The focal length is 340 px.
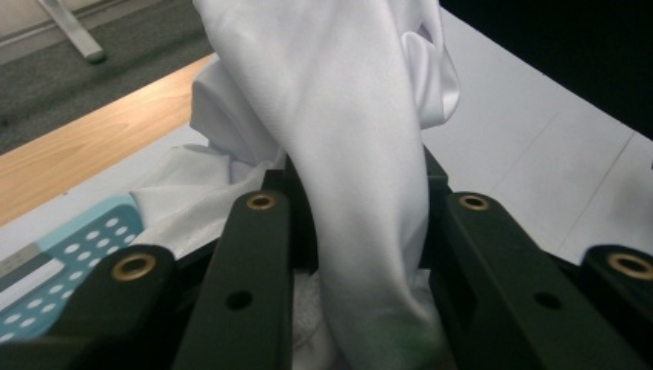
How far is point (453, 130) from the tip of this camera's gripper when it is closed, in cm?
36.4

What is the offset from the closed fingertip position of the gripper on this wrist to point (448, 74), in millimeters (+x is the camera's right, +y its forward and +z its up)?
(37, 5, 33)

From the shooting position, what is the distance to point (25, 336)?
25.9cm

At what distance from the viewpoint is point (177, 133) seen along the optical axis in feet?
1.25

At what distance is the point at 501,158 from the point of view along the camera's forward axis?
418 millimetres

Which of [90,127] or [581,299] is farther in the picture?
[90,127]

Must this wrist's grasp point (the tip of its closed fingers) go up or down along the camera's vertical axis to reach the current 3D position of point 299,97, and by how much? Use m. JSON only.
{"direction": "up", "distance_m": 0.018}

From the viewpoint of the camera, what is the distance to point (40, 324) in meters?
0.26

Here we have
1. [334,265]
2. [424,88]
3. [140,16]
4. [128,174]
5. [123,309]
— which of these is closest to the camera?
[123,309]

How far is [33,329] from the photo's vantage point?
26.0 cm

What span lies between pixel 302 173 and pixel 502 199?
0.37 metres

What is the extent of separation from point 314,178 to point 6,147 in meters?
1.43

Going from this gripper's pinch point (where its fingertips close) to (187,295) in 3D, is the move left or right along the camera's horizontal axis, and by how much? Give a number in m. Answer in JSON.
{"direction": "left", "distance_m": 0.034}

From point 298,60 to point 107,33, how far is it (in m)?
1.69

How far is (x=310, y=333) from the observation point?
0.296 ft

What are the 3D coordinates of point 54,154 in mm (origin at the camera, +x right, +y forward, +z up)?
(-298, 363, 33)

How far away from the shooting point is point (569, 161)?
430 mm

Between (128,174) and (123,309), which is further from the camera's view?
(128,174)

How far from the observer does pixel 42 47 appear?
1296mm

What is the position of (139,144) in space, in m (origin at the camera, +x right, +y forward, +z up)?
(-0.214, 0.380, 0.047)

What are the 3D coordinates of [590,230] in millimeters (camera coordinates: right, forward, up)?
(306, 384, -52)

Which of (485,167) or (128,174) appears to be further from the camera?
(485,167)

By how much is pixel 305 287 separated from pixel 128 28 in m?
1.72

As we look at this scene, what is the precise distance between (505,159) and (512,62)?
0.627 ft

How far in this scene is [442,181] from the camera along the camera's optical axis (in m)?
0.09

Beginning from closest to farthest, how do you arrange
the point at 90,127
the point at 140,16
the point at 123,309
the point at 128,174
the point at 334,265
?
the point at 123,309 < the point at 334,265 < the point at 128,174 < the point at 90,127 < the point at 140,16

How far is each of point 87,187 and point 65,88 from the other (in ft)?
3.88
